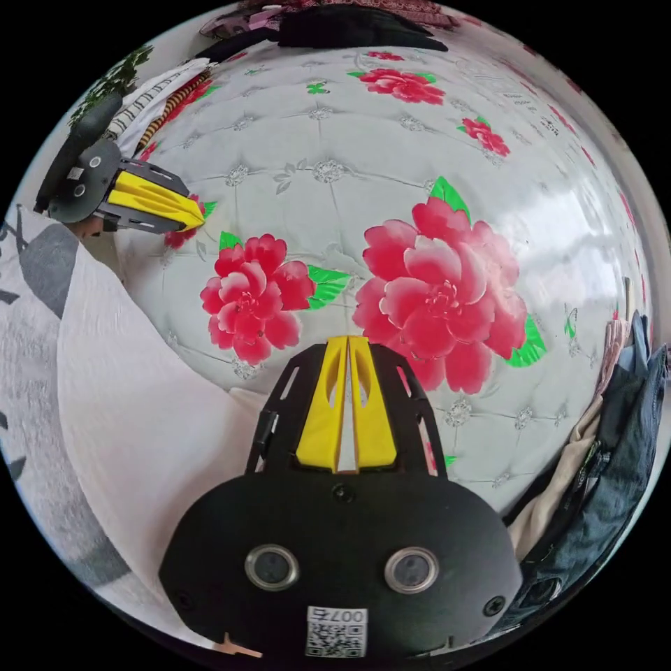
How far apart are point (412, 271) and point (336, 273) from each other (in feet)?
0.235

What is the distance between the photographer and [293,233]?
178 mm

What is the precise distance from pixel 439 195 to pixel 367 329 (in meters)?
0.165

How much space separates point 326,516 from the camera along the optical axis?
1.52 inches

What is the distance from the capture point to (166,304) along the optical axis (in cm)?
20.1

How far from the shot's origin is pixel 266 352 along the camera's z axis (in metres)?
0.196

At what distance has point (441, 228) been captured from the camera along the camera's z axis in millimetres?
161

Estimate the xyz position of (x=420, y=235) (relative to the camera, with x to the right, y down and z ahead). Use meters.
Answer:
(0.084, -0.103, 0.165)

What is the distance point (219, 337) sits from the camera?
19.9 cm

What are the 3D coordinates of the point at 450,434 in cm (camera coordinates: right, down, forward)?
(13.2, 10.5, 18.6)

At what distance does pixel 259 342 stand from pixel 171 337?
13.4 cm

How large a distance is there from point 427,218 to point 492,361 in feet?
0.535

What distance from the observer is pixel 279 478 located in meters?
0.048

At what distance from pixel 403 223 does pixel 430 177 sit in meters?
0.073

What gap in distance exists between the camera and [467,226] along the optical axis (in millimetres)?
157

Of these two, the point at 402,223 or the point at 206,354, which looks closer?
the point at 402,223

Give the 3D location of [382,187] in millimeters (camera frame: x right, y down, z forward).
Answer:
(50, -157, 162)

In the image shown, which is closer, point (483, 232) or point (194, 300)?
point (483, 232)

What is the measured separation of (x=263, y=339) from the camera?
7.66 inches

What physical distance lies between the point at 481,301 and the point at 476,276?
1.03 inches
